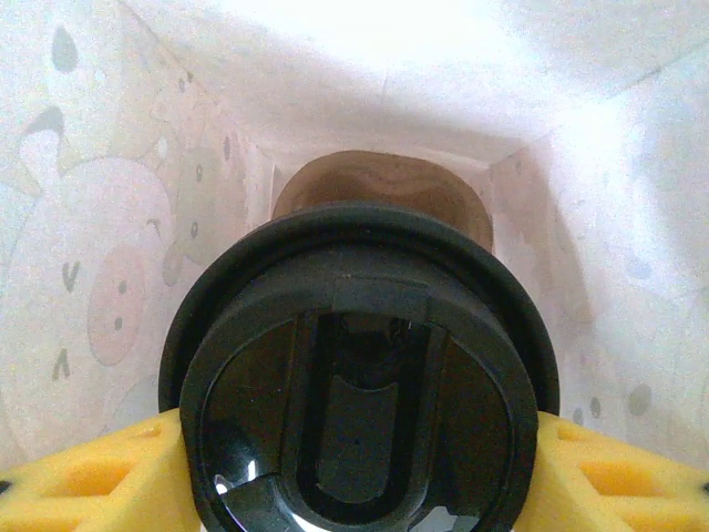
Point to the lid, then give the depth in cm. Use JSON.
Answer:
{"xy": [355, 277], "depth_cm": 7.2}

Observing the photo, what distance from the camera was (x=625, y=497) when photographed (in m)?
0.061

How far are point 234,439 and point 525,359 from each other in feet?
0.202

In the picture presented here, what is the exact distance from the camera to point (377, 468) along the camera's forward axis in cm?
8.3

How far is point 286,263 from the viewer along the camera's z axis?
0.283ft

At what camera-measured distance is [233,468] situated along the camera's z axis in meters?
0.081

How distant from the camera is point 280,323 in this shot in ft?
0.244

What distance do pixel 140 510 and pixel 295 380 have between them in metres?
0.030

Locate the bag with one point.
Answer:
(100, 222)

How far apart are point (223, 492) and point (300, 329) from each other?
1.38 inches

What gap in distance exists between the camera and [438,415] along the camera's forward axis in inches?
3.17

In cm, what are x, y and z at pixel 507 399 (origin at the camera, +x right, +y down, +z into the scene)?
(2.8, 2.4, 7.9)

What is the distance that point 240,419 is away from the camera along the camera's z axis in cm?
8.0

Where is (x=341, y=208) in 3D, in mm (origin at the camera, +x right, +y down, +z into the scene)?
(-3, -12, 88)

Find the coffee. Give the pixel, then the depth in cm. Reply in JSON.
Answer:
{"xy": [355, 366], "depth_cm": 8.0}

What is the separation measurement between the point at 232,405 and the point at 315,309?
24 mm

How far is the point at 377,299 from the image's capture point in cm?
7.2
